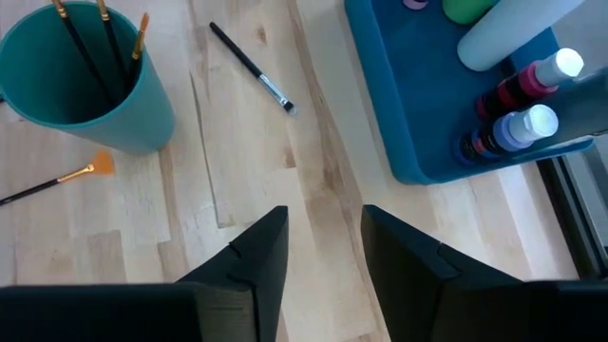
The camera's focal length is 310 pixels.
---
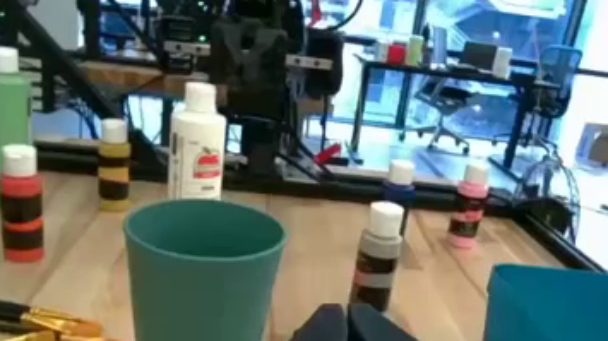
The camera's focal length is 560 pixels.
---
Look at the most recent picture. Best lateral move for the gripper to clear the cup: right.
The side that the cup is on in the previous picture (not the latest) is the left.
